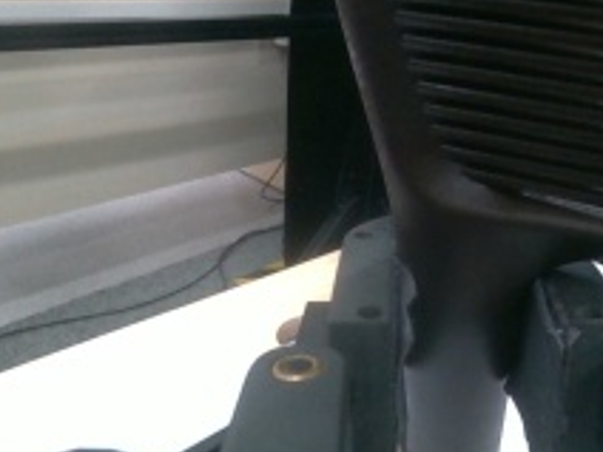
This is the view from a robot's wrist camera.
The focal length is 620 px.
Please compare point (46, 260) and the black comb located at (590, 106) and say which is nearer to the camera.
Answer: It's the black comb located at (590, 106).
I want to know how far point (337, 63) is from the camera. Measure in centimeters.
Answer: The camera is 133.4 cm from point (337, 63).
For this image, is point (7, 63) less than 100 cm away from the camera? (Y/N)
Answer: N
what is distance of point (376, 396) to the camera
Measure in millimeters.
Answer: Looks like 79 mm.
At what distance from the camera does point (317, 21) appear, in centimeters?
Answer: Around 123.1 cm.
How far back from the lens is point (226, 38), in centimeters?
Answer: 110.9 cm, roughly.
